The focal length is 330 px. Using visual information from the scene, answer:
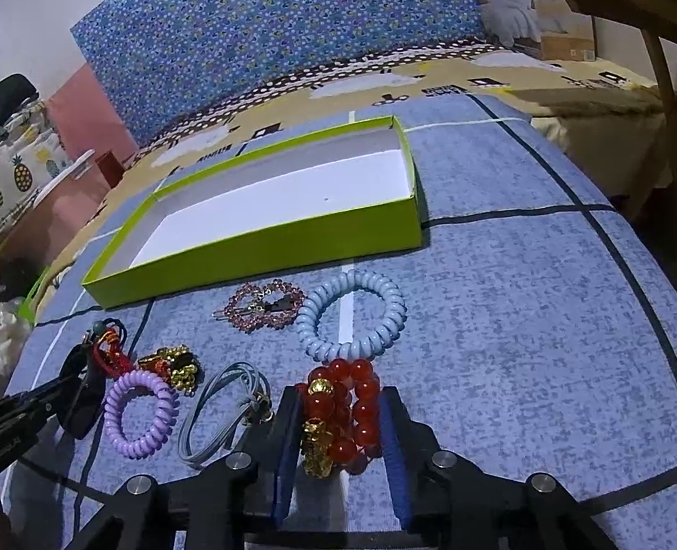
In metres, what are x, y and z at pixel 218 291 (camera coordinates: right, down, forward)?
(-0.079, 0.010, 0.210)

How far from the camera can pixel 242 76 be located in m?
1.210

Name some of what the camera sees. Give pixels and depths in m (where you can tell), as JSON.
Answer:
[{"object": "empty lime-green box", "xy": [254, 254], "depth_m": 0.195}, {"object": "grey cord tie", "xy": [227, 410]}, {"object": "purple coil tie", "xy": [139, 410]}, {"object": "pink rhinestone clip", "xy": [265, 305], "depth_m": 0.185}, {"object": "light-blue coil tie", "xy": [351, 318]}, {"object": "wooden table", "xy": [663, 33]}]

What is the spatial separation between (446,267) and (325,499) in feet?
0.410

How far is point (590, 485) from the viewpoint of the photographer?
73 mm

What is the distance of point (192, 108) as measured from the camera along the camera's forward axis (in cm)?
127.4

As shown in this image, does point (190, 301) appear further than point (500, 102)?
No

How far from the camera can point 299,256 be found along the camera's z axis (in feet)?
0.639

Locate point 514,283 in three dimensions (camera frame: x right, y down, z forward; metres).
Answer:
(0.086, 0.002, 0.147)

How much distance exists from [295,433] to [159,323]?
16.0 cm

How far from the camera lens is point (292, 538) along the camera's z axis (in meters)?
0.092

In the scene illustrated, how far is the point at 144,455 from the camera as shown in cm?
13.2

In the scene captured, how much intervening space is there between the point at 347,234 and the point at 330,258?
2.0 cm

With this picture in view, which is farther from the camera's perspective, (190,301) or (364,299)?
(190,301)

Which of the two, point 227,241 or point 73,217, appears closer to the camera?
point 227,241

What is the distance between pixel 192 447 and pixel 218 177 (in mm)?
271

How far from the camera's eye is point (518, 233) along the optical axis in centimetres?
17.0

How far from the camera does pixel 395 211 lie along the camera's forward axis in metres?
0.169
